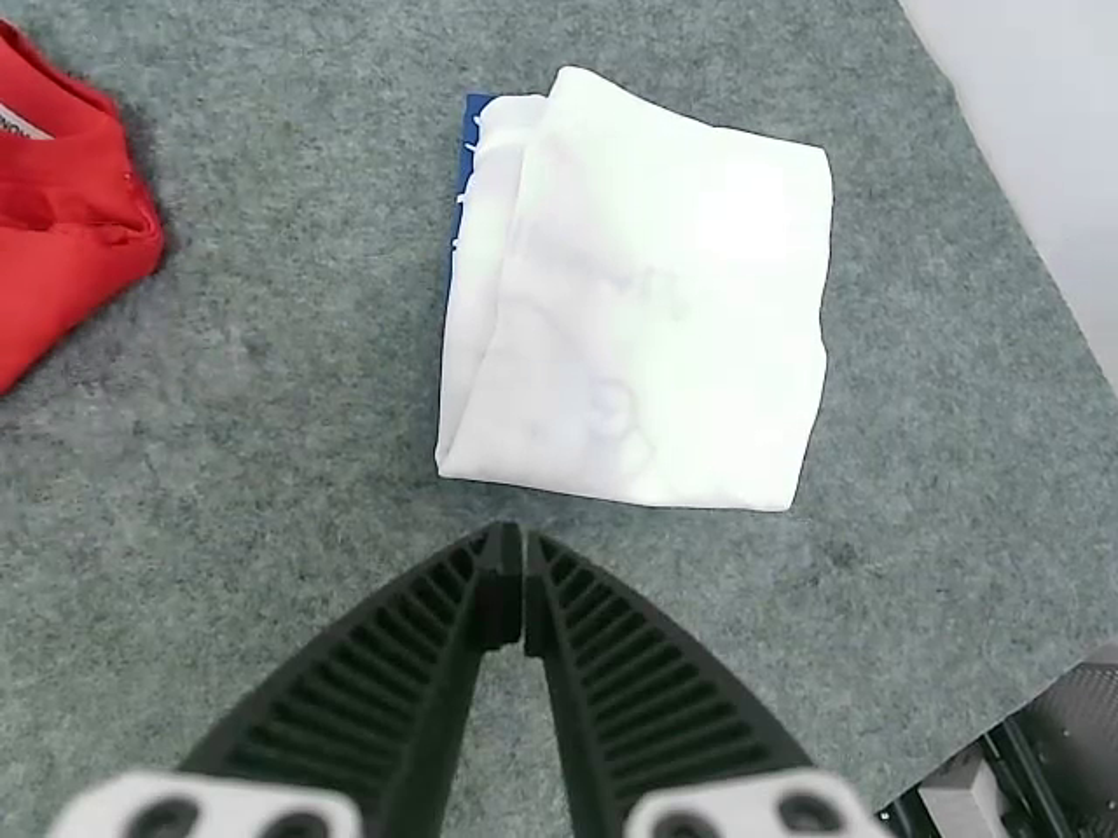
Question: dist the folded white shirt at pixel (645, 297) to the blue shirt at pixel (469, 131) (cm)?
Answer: 11.7

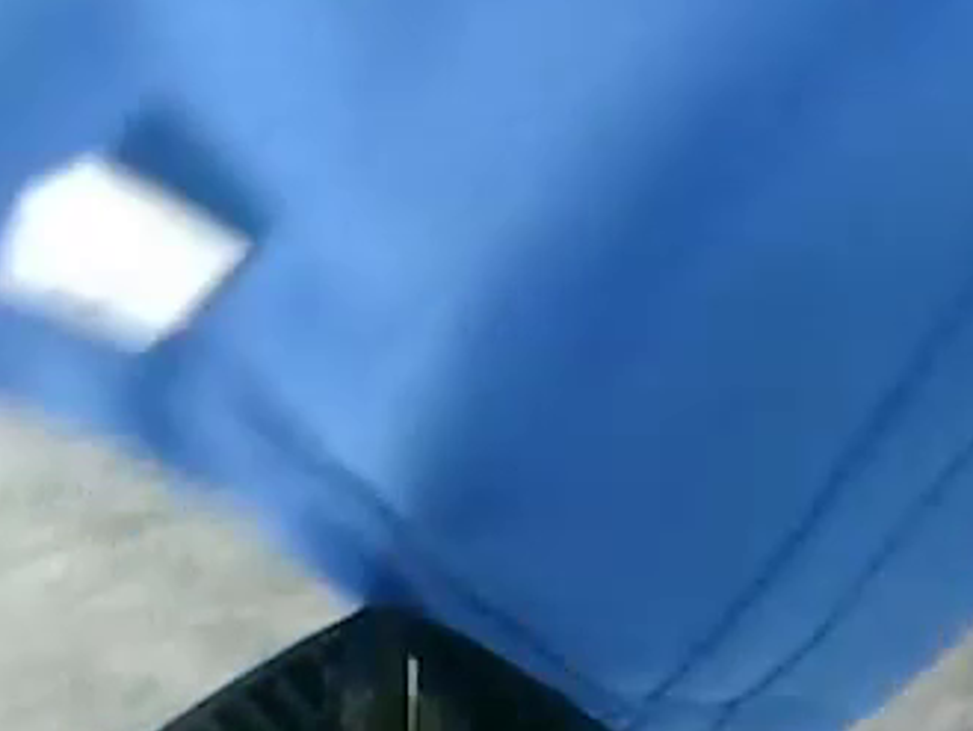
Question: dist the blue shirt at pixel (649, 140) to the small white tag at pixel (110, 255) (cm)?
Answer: 4.8

